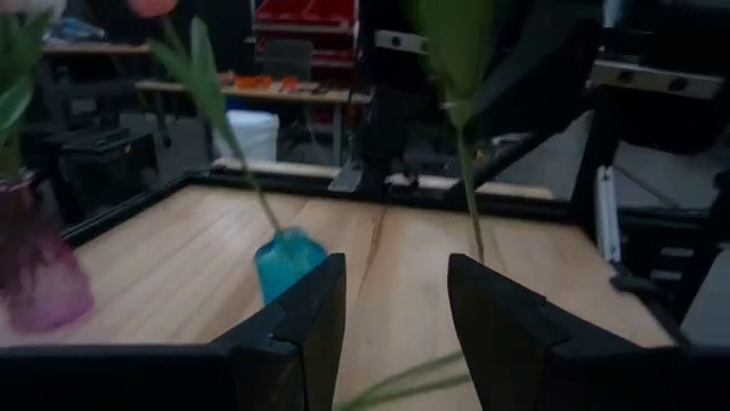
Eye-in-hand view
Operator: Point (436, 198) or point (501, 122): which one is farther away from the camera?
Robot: point (436, 198)
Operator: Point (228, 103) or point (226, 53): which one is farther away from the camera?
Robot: point (226, 53)
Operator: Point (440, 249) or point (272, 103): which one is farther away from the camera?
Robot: point (272, 103)
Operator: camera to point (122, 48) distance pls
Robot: 3.42 metres
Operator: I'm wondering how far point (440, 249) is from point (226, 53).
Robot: 4.13 metres
